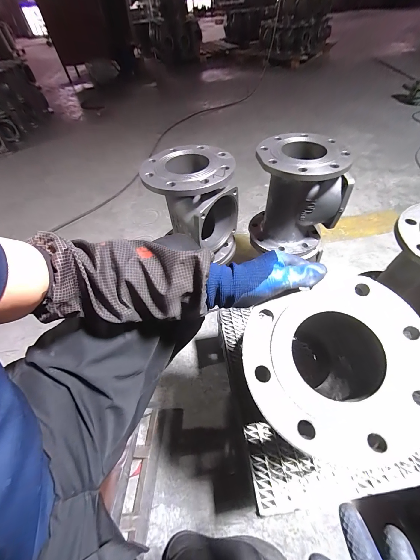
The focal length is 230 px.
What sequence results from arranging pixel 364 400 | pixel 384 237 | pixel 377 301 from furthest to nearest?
pixel 384 237 > pixel 377 301 > pixel 364 400

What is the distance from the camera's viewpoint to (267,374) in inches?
10.51

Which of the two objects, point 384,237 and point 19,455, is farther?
point 384,237

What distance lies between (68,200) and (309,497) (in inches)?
61.58

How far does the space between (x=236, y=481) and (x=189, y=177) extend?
0.72 meters

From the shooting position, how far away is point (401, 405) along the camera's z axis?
242mm

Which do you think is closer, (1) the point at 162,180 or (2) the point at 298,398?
(2) the point at 298,398

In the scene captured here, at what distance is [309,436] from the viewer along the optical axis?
0.24 meters

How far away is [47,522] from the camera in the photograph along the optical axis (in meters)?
0.24

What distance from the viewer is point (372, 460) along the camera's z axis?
40.8cm

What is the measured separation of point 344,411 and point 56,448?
34.2cm

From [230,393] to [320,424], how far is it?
0.47 meters

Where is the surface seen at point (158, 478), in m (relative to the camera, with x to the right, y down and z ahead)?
(-0.127, 0.492, 0.563)

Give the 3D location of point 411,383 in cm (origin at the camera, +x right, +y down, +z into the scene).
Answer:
(21.9, 11.3, 24.7)

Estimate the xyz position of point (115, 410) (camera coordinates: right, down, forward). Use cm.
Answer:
(-13.8, 19.0, 33.0)

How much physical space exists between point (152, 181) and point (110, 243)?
26.6 centimetres

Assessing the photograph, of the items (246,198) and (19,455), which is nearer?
(19,455)

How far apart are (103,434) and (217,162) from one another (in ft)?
1.80

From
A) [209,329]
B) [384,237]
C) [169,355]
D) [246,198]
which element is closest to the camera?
[169,355]

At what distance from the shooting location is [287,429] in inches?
9.65

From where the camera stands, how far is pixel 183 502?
0.54 m

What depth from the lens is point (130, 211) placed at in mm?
1272

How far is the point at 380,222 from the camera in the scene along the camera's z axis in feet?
3.58
